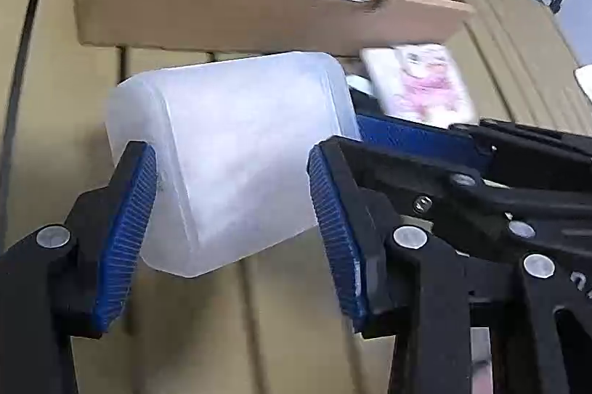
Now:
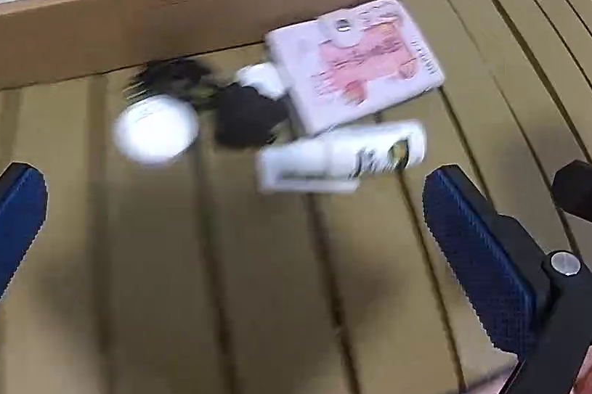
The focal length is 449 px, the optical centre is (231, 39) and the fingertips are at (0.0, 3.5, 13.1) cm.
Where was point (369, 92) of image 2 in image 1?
[430, 116]
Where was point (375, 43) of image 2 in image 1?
[434, 79]
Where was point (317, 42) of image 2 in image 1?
[398, 68]
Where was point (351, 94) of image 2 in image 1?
[418, 115]
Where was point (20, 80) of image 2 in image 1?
[136, 40]
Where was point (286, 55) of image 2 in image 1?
[378, 73]
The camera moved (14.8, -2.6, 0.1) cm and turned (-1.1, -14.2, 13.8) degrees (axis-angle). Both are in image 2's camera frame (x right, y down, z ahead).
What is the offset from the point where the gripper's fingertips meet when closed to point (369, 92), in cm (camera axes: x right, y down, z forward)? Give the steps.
Match in image 1: (430, 116)
Lens distortion: too large to triangulate
Estimated depth: about 26.7 cm
Right of the camera: about 8.5 cm
Down from the camera: about 3.3 cm
Offset = (right, down, depth) - fingertips = (8.5, 3.3, 26.7) - (0.0, 3.5, 13.1) = (8.5, -0.2, 13.6) cm
Is that point where the fingertips would close? no
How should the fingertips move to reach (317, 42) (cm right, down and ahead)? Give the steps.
Match in image 1: (398, 68)
Lens distortion: small
Without the rotation = (398, 68) rotated by (1.1, 14.2, -13.8) degrees = (541, 2)
Disparity in x = 541 - 317 = 224 px
Pixels from centre = 541 - 231 = 310 px
Depth = (focal length * move right - pixels from centre * move ahead) / disparity = (449 * 14.8 - 310 * 0.1) / 224 = (6645.2 - 31) / 224 = 6614.2 / 224 = 29.5 cm
Right of the camera = (x - centre x) * depth / focal length = (317 - 231) * 29.5 / 449 = 5.7 cm
Down from the camera = (y - centre y) * depth / focal length = (42 - 39) * 29.5 / 449 = 0.2 cm
Offset = (right, down, depth) - fingertips = (5.7, 0.2, 29.5) - (0.0, 3.5, 13.1) = (5.7, -3.3, 16.4) cm
Is that point where the fingertips would close? no
